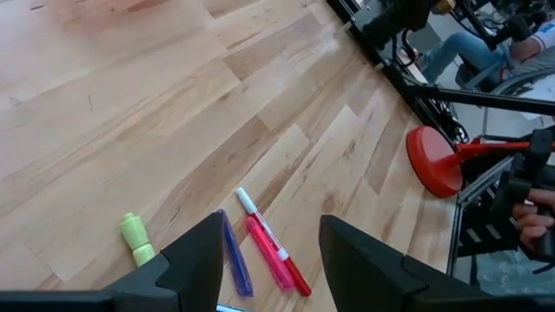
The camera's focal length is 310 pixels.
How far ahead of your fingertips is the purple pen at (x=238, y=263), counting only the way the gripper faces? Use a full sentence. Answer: Only counting the approach direction, the purple pen at (x=238, y=263) is forward of the fingertip plane by 15.7cm.
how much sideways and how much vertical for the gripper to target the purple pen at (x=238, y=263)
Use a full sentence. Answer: Depth aside, aligning with the purple pen at (x=238, y=263) needs a move of 2.2cm to the left and 12.6cm down.
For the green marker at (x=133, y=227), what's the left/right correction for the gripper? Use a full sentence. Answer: The side offset from the fingertips to the green marker at (x=133, y=227) works out to 10.4cm to the left.
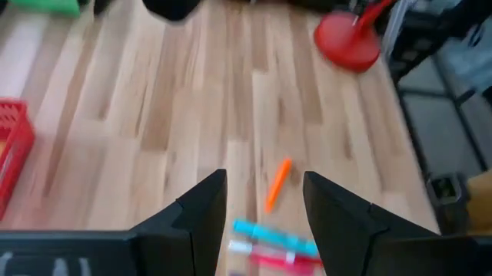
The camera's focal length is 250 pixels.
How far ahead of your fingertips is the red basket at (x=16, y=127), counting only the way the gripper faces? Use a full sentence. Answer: Only counting the approach direction, the red basket at (x=16, y=127) is forward of the fingertip plane by 17.5cm.
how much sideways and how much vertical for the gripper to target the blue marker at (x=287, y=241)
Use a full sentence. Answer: Depth aside, aligning with the blue marker at (x=287, y=241) needs a move of 4.4cm to the right and 18.8cm down.
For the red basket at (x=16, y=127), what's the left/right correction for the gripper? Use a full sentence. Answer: The side offset from the fingertips to the red basket at (x=16, y=127) works out to 27.8cm to the left.
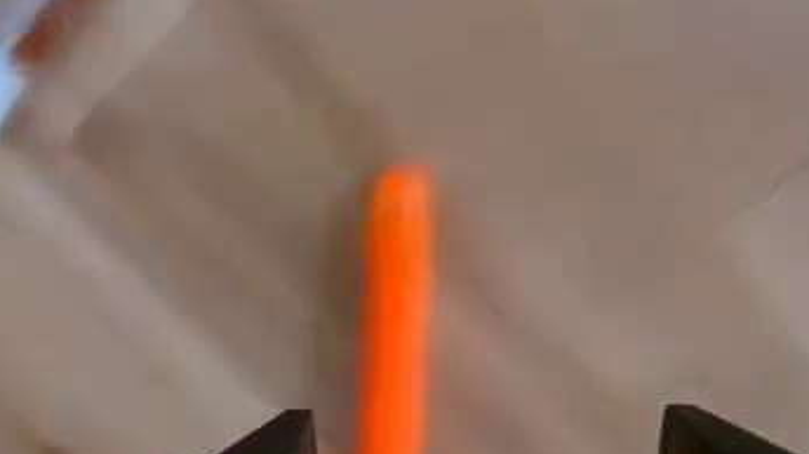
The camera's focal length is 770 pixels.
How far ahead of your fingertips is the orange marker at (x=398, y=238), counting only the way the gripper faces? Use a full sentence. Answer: Only counting the approach direction, the orange marker at (x=398, y=238) is forward of the fingertip plane by 4.0cm.
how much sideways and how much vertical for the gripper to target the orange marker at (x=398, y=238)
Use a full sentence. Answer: Depth aside, aligning with the orange marker at (x=398, y=238) needs a move of 1.5cm to the left and 1.8cm up.
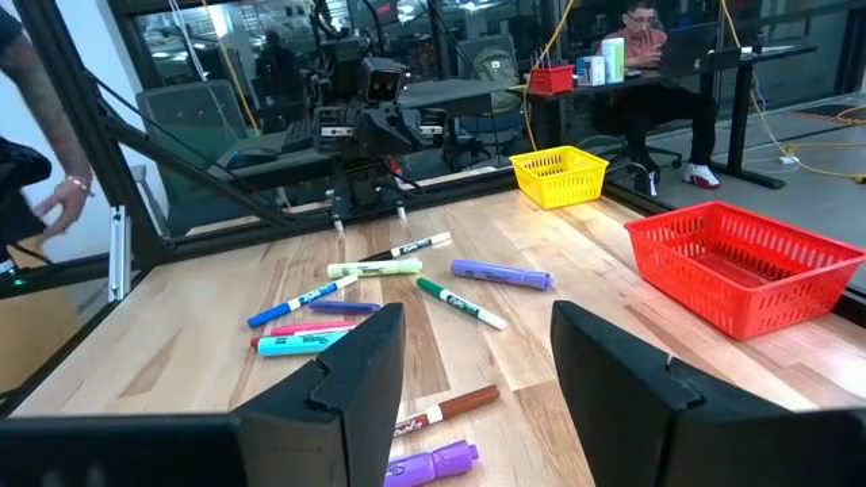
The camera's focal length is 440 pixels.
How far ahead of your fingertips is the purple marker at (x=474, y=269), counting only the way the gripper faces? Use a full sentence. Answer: Only counting the approach direction, the purple marker at (x=474, y=269) is forward of the fingertip plane by 36.7cm.
